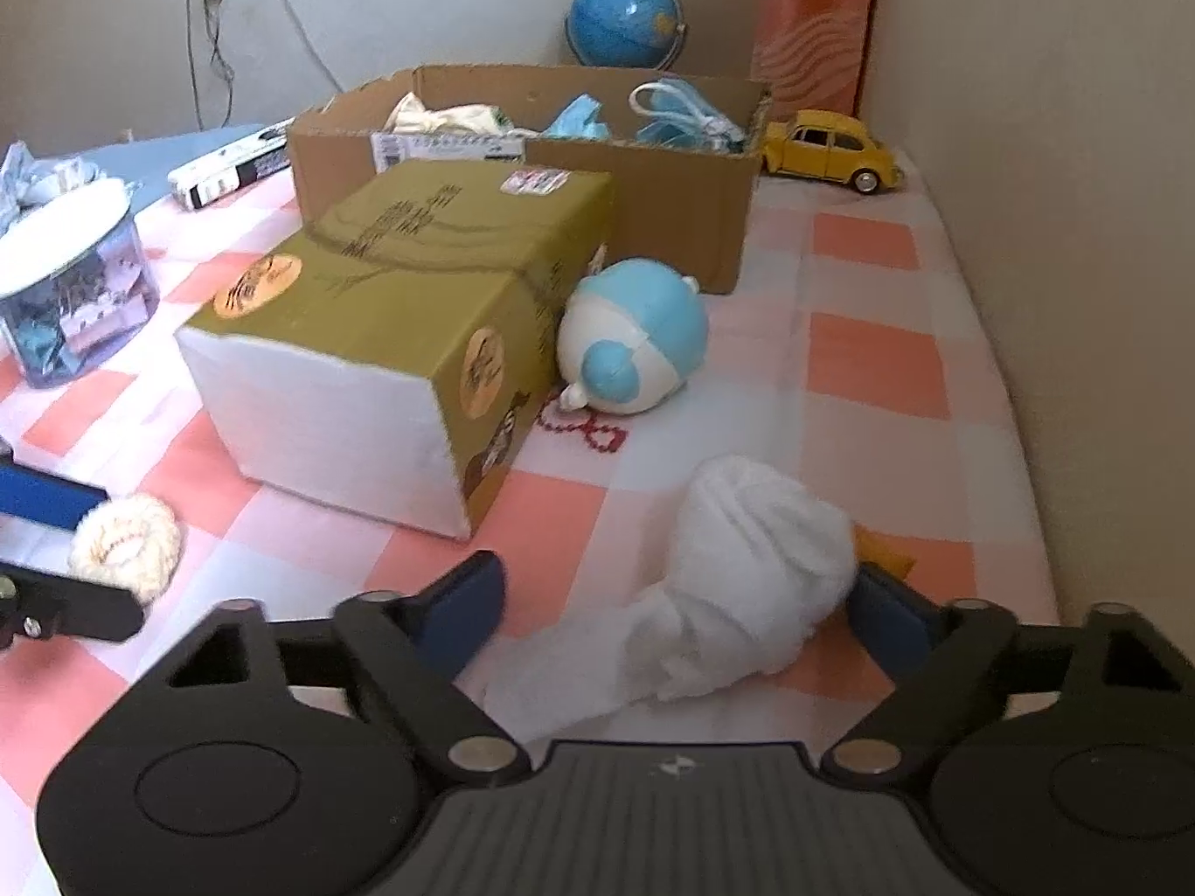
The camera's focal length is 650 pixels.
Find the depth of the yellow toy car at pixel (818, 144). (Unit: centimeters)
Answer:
~38.4 centimeters
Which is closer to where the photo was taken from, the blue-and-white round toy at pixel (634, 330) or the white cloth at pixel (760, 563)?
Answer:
The white cloth
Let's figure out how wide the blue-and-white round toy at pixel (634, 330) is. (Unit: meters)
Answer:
~0.046 meters
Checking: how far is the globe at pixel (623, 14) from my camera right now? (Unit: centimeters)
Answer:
~91.9 centimeters
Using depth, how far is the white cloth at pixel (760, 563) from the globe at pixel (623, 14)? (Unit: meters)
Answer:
~1.052 meters
